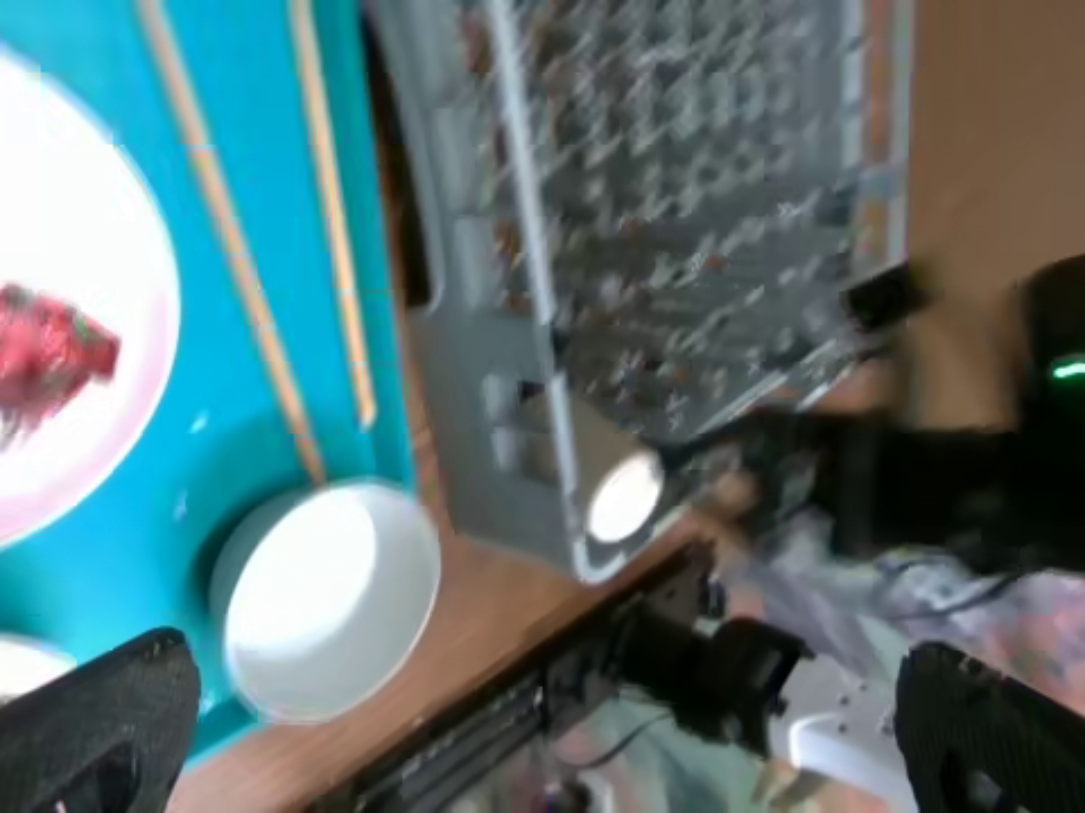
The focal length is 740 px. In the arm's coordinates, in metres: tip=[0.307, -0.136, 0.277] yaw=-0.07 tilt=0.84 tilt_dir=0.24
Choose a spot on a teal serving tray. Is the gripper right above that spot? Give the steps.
Teal serving tray: at (276, 204)
Going straight down, the gripper lands at: (44, 391)
Offset right in the picture ~ 0.113 m
Offset up in the picture ~ 0.070 m
Picture right, in the arm's axes = (cos(yaw), sin(yaw)) = (cos(-0.07), sin(-0.07)) = (0.998, -0.070)
Picture up, in the arm's axes = (-sin(yaw), cos(yaw)) = (0.070, 0.998)
Move = offset right * picture right + offset up * picture up = 0.113 * (0.998, -0.070) + 0.070 * (0.070, 0.998) = (0.118, 0.062) m
New position = tip + move = (0.307, -0.136) + (0.118, 0.062) = (0.425, -0.074) m
Length of the move = sqrt(0.118**2 + 0.062**2) = 0.133 m
Lined up (within 0.02 m)? 0.133 >= 0.02, so no
